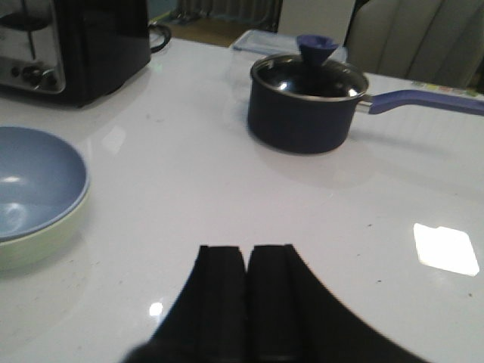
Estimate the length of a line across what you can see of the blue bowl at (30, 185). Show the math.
Real size ≈ 12.5 cm
Edge pixels: (44, 131), (44, 258)
Size in pixels = 258 - 131 = 127 px
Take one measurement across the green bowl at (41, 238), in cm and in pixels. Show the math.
Real size ≈ 12.5 cm
Edge pixels: (44, 131), (44, 258)
Size in pixels = 258 - 131 = 127 px
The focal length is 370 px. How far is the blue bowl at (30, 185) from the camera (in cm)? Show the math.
Distance from the camera = focal length · real size / size in pixels = 370 · 12.5 / 127 = 36.4 cm
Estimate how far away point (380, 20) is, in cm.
141.5
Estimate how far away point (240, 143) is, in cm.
55.5
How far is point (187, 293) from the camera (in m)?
0.090
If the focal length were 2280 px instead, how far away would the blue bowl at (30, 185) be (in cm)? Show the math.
Distance from the camera = focal length · real size / size in pixels = 2280 · 12.5 / 127 = 224.4 cm
